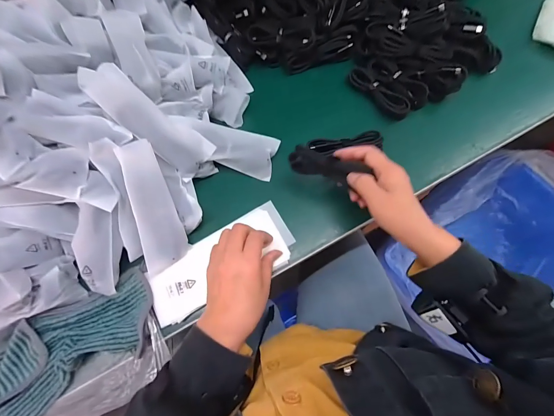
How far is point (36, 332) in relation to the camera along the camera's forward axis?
0.350 meters

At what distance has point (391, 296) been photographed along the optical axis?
1.561 feet

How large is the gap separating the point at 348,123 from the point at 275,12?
221mm

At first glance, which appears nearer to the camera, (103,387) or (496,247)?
(103,387)

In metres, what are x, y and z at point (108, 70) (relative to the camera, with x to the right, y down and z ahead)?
(-0.192, -0.156, 0.327)

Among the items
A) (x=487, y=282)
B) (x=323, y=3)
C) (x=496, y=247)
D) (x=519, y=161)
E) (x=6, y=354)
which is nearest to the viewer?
(x=487, y=282)

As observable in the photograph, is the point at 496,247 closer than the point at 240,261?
No

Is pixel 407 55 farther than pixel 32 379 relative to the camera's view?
Yes

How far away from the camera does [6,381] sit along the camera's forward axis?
332mm

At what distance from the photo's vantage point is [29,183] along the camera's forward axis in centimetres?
33.0

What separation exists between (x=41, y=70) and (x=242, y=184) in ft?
0.922

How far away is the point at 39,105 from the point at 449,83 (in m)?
0.543

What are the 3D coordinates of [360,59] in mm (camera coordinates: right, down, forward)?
(138, -244, 472)

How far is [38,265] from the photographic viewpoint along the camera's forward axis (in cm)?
36.0

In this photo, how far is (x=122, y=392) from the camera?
337 millimetres

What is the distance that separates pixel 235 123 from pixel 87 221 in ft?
0.782

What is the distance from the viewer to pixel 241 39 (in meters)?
0.466

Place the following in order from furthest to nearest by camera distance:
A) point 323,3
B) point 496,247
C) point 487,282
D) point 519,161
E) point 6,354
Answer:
point 496,247 → point 519,161 → point 323,3 → point 6,354 → point 487,282

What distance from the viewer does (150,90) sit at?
360mm

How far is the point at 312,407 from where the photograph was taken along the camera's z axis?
20.4 centimetres

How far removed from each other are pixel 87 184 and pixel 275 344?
30.0 cm

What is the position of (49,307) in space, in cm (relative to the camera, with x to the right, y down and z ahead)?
(-27.8, 12.1, 35.0)

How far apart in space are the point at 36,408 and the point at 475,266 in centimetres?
51.6
